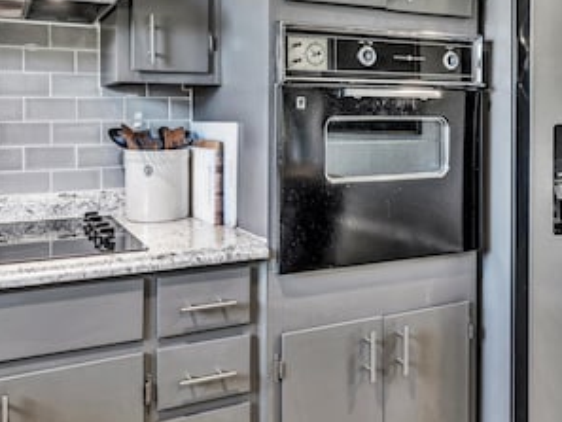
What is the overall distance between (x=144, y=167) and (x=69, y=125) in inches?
12.9

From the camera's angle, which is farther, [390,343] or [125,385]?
[390,343]

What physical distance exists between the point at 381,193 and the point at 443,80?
424 millimetres

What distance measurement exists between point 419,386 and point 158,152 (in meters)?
1.15

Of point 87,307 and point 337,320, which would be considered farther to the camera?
point 337,320

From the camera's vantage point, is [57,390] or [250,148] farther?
[250,148]

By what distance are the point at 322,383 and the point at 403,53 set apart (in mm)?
1016

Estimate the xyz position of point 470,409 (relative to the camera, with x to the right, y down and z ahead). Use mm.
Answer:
(636, 662, 2180)

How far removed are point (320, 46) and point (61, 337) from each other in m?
1.04

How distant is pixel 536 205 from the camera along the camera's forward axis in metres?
1.98

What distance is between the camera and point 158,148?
220cm

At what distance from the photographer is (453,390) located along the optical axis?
2135 millimetres

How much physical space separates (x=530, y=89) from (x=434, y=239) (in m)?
0.55

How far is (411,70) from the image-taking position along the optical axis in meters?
1.94

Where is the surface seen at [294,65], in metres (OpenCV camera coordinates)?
(0.04, -0.41, 1.78)

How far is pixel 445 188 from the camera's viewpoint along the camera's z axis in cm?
202

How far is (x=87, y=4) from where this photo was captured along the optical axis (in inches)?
76.4

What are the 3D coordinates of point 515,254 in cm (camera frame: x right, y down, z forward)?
(75, 14, 203)

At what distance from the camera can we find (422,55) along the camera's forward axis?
1953 mm

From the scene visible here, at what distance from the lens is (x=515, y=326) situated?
2.05 meters

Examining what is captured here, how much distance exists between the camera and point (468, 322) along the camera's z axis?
2.14 m
